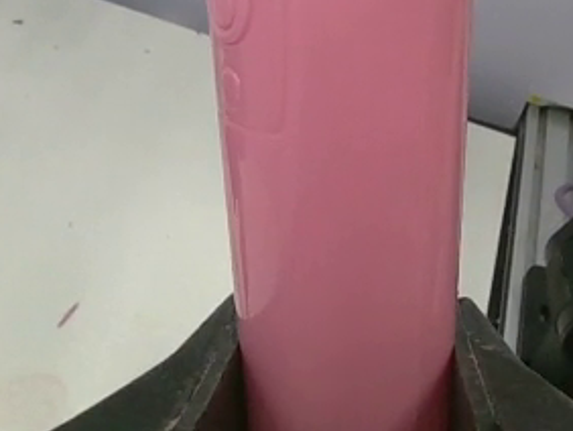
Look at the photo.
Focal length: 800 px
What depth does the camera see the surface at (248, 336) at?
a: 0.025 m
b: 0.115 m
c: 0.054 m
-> b: 0.115 m
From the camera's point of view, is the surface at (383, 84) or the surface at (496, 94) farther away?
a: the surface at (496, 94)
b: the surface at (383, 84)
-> a: the surface at (496, 94)
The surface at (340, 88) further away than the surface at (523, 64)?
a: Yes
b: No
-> b: No
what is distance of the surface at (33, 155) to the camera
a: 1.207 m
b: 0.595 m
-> b: 0.595 m
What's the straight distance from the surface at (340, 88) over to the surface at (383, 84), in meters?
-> 0.005 m
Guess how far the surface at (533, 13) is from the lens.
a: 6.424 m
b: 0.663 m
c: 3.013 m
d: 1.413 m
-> b: 0.663 m
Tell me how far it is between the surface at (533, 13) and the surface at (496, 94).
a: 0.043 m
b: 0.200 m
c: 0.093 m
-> c: 0.093 m
